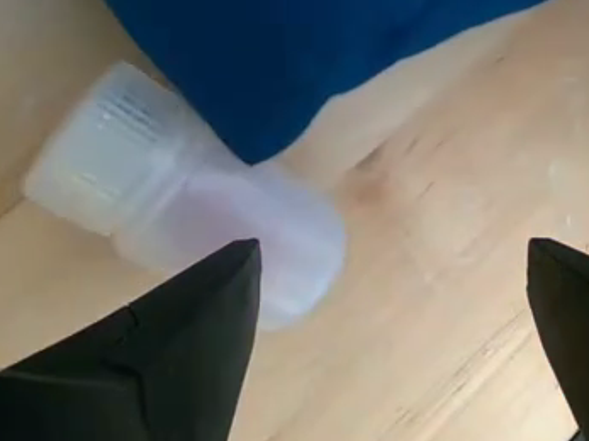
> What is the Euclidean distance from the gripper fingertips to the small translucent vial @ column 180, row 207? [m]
~0.050m
